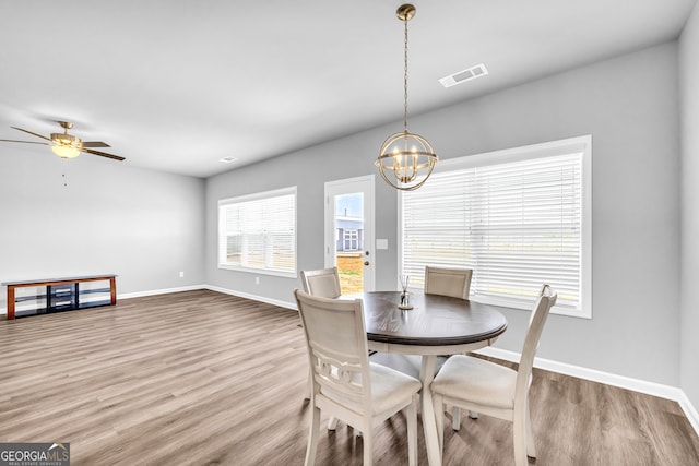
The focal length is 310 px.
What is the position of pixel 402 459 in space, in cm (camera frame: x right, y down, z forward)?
(30, 130, 178)

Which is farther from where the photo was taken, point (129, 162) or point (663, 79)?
point (129, 162)

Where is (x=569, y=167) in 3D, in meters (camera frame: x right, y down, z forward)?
(2.02, -0.60, 2.85)

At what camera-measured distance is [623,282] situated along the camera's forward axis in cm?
258

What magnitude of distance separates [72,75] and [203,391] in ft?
10.2

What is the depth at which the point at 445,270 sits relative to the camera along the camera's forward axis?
284cm

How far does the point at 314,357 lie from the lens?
1.62 metres

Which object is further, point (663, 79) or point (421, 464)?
point (663, 79)

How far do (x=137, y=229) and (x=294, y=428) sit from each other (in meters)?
6.23

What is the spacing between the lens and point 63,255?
5.67 meters

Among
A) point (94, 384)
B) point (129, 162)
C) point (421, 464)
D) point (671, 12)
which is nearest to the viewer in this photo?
point (421, 464)

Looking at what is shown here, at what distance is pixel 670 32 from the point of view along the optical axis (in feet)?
7.55

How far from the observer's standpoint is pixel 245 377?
2.82 metres

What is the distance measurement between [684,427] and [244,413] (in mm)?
2985

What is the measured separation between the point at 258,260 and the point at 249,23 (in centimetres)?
463

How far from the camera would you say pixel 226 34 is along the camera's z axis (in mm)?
2332

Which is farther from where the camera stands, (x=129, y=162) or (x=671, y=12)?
(x=129, y=162)

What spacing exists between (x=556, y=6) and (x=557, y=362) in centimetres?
287

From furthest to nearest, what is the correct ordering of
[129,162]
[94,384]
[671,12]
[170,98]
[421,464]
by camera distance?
1. [129,162]
2. [170,98]
3. [94,384]
4. [671,12]
5. [421,464]

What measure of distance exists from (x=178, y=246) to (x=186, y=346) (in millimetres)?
4244

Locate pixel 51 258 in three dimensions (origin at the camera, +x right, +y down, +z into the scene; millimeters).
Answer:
(-5324, 449, 5551)

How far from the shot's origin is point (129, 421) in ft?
6.97

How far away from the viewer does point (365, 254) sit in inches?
171
